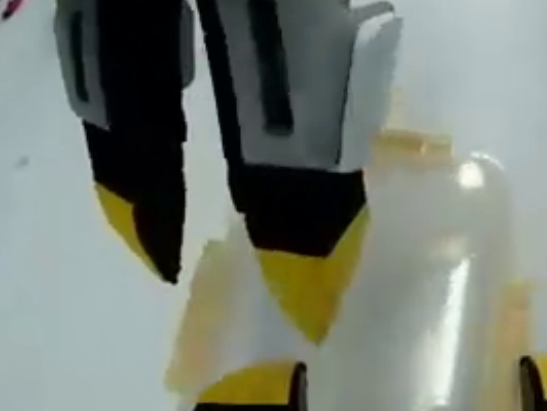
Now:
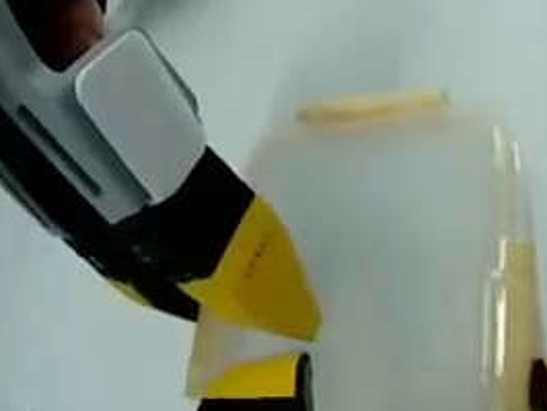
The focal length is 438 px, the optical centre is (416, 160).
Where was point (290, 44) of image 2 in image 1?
hidden
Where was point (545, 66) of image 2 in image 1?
[538, 127]
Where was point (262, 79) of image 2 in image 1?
hidden
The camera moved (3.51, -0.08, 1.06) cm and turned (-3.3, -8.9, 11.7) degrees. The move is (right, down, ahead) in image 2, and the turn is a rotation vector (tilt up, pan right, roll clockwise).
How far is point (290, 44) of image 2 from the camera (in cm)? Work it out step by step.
Match in image 1: hidden, so can't triangulate
Depth ~ 32.6 cm
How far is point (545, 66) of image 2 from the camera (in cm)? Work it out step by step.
Match in image 1: (538, 127)
Lens distortion: too large to triangulate
Depth ~ 24.3 cm
